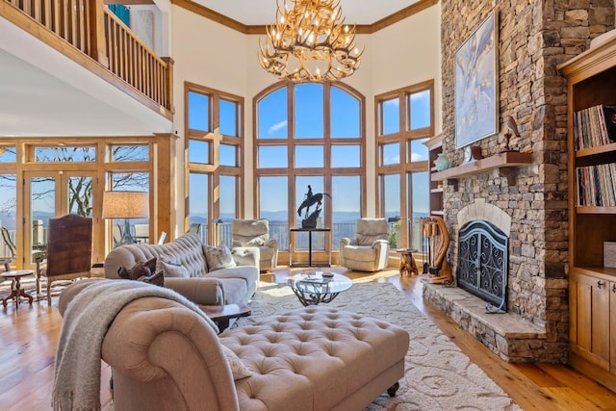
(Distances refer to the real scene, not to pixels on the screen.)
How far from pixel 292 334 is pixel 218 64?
22.3 ft

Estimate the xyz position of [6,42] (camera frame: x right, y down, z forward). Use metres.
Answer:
(-2.42, -1.30, 2.92)

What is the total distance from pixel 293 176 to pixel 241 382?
6.77m

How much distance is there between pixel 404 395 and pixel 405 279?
3.92 meters

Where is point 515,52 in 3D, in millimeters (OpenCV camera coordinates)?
(1894, -1398, 3328)

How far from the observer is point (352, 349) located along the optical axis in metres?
2.07

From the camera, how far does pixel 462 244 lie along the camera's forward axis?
4469 mm

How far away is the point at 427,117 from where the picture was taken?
23.6ft

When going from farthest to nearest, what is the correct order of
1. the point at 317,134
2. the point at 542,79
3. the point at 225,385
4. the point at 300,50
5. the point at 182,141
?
the point at 317,134
the point at 182,141
the point at 300,50
the point at 542,79
the point at 225,385

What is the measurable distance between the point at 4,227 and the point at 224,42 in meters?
5.71

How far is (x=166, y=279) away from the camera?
11.1 ft

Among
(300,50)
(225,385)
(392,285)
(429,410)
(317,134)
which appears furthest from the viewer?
(317,134)

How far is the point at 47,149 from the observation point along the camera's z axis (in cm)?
712

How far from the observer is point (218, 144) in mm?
7723

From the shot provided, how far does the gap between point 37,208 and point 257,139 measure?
4.56 m

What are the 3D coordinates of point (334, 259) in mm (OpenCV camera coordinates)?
(590, 1201, 8117)

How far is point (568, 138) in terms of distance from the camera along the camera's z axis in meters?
2.88

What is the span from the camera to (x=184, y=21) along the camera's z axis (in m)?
6.97

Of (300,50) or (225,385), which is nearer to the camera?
(225,385)

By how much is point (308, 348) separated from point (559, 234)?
2240 millimetres

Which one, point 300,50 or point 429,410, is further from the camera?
point 300,50

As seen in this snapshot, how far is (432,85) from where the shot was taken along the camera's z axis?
6938mm

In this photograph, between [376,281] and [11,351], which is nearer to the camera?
[11,351]
